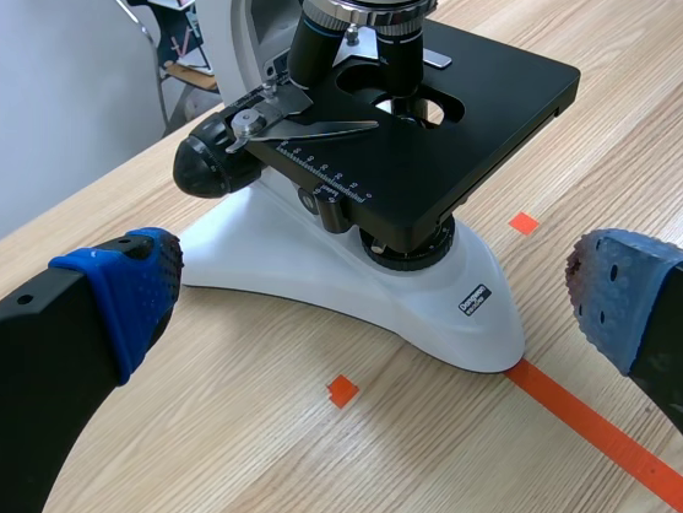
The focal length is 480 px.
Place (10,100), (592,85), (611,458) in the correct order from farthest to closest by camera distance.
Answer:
1. (10,100)
2. (592,85)
3. (611,458)

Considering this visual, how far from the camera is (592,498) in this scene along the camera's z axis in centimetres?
29.0

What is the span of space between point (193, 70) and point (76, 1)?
1.200 feet

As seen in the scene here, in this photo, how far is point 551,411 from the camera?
1.061 feet

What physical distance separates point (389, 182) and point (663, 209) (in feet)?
1.042

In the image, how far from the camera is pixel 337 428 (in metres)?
0.338

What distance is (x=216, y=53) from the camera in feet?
0.971

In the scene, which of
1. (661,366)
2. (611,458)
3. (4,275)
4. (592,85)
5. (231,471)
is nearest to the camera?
(661,366)

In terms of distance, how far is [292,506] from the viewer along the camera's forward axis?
0.312 metres

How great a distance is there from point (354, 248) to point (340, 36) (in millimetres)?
151

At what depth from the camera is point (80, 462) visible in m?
0.349

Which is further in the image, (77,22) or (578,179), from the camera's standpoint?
(77,22)

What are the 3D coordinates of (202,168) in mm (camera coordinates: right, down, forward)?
(-92, -58, 319)

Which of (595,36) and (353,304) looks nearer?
(353,304)

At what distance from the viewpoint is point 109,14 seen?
1311mm

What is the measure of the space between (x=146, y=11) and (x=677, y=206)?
4.506 feet

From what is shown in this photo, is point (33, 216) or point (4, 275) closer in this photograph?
point (4, 275)

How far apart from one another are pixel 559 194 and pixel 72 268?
1.412 ft

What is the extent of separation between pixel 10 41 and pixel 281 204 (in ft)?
3.987

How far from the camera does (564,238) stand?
40.5 cm

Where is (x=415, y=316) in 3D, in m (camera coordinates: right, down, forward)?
(0.048, 0.039, 0.318)

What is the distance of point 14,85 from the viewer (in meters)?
1.218

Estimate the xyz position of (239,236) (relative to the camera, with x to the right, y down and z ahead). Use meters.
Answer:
(-0.083, -0.017, 0.394)
